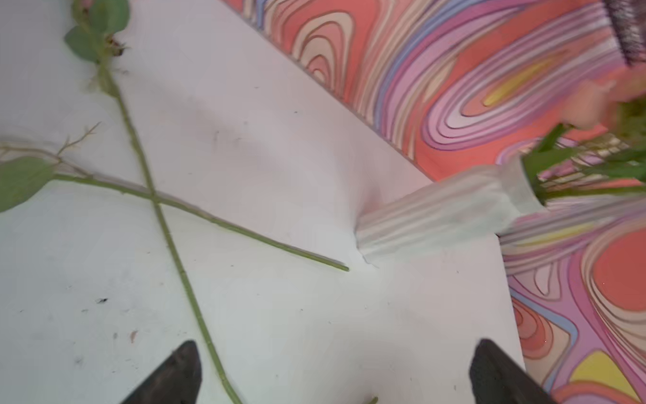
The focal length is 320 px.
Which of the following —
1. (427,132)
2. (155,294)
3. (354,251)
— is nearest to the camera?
(155,294)

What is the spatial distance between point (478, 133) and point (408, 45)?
0.253 meters

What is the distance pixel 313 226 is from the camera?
1.424 feet

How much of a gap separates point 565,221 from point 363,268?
671mm

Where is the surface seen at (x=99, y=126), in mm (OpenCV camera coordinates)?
(-201, -64, 293)

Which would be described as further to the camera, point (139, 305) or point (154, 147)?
point (154, 147)

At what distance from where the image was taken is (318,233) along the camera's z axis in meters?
0.437

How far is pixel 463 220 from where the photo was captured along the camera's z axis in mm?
372

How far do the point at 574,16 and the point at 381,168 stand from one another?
0.366m

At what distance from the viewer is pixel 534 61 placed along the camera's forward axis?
1.704ft

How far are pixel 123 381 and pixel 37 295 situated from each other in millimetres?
84

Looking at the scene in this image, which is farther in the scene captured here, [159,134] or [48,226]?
[159,134]

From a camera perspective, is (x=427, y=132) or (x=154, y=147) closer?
(x=154, y=147)

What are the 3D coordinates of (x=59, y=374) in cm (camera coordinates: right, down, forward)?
(-17.8, 10.8, 23.3)

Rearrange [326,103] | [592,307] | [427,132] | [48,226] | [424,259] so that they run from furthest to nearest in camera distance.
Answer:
[592,307]
[427,132]
[424,259]
[326,103]
[48,226]

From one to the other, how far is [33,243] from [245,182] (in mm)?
190

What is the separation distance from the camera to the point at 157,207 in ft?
1.003

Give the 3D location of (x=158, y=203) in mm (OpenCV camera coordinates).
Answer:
(-154, 0, 308)

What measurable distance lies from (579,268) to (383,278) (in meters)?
0.600

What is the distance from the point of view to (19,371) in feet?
0.725

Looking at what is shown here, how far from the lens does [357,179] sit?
0.533 metres

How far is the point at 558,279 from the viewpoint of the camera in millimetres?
796

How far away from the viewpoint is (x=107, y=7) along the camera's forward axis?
296 millimetres
